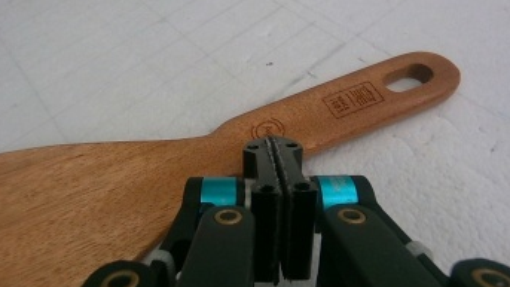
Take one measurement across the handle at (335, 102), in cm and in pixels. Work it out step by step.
Physical size ~ 2.1 cm
Opposite edges: (328, 81), (349, 138)
Apparent size = sqrt((349 - 328)**2 + (138 - 81)**2) = 61 px
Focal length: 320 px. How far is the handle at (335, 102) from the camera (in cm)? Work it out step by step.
Depth = focal length * physical size / apparent size = 320 * 2.1 / 61 = 11.0 cm
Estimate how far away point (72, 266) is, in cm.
8.5
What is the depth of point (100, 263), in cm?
8.5
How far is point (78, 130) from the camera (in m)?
0.131
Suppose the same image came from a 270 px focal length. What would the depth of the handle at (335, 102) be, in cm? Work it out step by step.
Depth = focal length * physical size / apparent size = 270 * 2.1 / 61 = 9.3 cm
